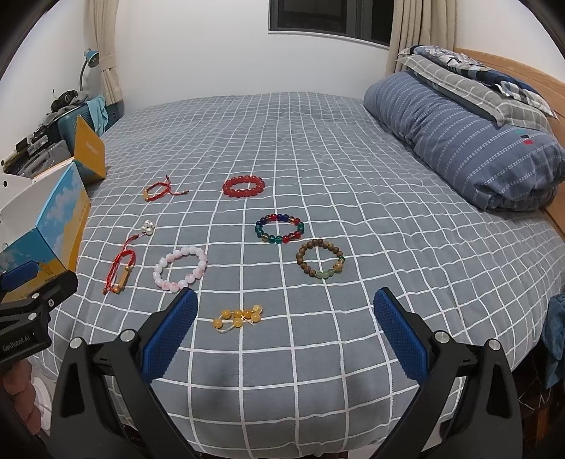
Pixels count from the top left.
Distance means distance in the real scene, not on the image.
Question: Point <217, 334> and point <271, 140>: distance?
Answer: ~590mm

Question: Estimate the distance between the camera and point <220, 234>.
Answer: ~297mm

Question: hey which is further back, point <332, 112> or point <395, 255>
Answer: point <332, 112>

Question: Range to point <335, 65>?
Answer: ~929mm

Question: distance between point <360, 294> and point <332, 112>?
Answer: ~904mm

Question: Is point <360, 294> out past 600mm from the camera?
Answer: no

